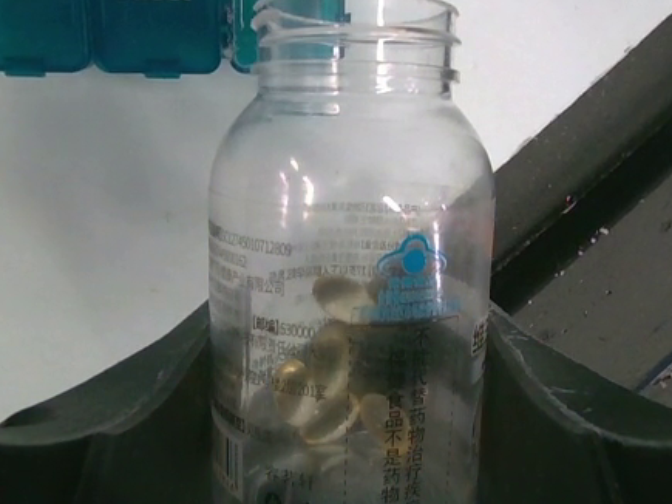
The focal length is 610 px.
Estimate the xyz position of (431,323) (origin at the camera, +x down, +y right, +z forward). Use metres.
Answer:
(0.011, 0.015, 0.093)

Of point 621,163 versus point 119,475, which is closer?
point 119,475

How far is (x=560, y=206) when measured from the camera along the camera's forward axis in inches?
7.90

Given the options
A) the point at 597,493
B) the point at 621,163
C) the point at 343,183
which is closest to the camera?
the point at 597,493

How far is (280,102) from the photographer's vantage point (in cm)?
9.5

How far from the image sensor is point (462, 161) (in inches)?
3.80

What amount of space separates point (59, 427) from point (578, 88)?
0.548 ft

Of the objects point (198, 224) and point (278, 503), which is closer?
point (278, 503)

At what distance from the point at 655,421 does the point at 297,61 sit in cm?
7.0

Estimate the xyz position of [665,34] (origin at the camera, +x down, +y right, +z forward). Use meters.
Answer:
(-0.068, 0.103, 0.180)

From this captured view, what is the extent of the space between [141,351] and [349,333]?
0.121ft

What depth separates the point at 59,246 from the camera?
168 mm

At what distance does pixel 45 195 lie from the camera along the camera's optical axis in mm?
163

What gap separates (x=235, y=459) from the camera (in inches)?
4.00

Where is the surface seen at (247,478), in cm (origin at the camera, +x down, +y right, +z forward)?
(3.6, -1.4, 10.0)

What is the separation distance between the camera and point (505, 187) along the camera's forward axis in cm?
18.9

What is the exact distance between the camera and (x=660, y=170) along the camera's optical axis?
197mm

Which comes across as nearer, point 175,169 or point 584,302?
point 175,169

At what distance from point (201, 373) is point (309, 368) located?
0.84 inches

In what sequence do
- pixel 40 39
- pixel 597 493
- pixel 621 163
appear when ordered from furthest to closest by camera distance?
pixel 621 163 → pixel 40 39 → pixel 597 493

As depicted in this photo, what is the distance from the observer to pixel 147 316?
0.590 feet
